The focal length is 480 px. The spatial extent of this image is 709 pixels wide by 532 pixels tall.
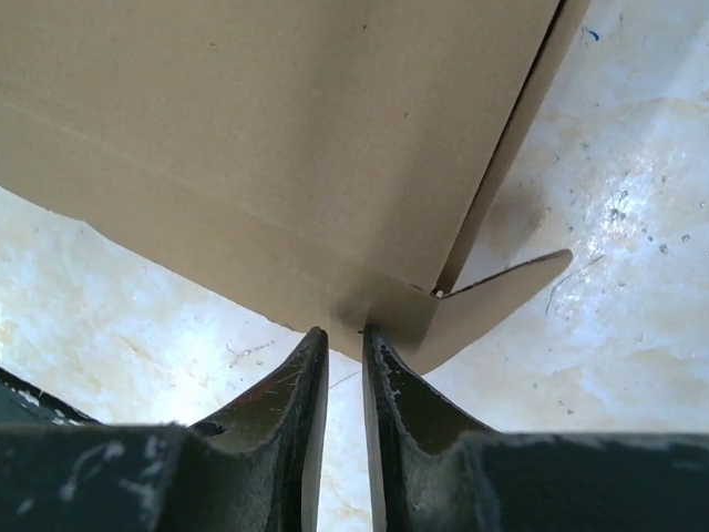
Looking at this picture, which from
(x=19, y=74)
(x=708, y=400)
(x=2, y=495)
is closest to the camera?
(x=2, y=495)

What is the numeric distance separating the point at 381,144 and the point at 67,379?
262 mm

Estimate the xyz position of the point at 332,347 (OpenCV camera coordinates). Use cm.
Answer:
(-0.7, 2.8, 16.7)

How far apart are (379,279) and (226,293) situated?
2.57 inches

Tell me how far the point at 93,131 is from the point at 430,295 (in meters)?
0.12

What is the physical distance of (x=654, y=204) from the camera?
0.543 feet

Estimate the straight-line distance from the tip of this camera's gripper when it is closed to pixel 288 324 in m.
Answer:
0.03

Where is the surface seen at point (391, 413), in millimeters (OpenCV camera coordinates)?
(6, 25, 82)

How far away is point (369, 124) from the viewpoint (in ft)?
0.40

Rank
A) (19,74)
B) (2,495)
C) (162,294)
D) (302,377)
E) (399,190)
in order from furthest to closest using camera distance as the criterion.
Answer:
(162,294) → (19,74) → (399,190) → (302,377) → (2,495)

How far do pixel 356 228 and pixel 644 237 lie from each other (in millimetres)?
109

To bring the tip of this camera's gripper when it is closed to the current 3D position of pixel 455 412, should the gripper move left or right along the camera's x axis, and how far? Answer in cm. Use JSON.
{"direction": "right", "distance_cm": 2.0}

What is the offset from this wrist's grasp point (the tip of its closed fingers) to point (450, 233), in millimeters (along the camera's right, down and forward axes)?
(28, -30, -22)

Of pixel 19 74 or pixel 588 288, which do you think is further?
pixel 588 288

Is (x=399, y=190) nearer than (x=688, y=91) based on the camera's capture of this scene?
Yes

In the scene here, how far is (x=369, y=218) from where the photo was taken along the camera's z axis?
5.17 inches

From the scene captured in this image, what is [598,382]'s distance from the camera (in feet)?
0.63

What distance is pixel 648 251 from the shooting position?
170mm

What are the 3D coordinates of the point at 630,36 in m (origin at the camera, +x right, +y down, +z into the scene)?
(0.089, -0.074, 0.152)

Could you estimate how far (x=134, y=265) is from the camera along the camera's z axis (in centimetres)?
24.3

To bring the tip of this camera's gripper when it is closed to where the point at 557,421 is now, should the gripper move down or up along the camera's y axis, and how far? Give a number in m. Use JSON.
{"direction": "down", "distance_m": 0.045}

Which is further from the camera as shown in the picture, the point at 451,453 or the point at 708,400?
the point at 708,400

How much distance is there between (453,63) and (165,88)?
80mm

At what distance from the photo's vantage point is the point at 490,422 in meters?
0.21

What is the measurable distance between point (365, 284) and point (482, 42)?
0.07m

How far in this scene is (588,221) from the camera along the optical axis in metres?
0.17

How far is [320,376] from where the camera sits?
0.11m
